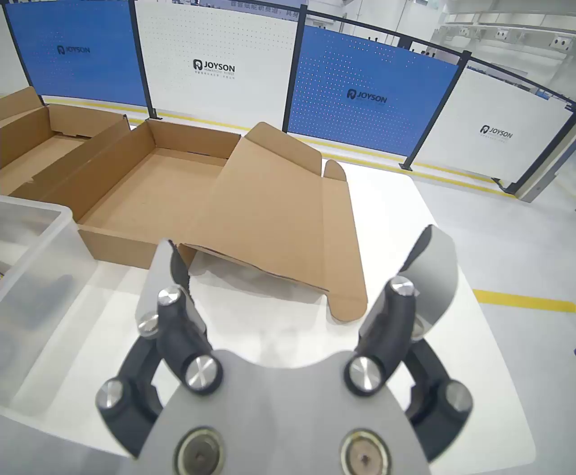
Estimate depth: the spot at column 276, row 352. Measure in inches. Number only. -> 10.0
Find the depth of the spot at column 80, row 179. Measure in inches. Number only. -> 12.7
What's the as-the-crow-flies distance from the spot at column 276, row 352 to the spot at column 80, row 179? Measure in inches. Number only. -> 15.5
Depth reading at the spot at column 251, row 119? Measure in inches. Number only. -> 91.8
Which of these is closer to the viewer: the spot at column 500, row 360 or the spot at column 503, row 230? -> spot at column 500, row 360
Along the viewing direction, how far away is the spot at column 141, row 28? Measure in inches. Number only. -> 69.9
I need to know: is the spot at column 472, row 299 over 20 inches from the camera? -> Nope
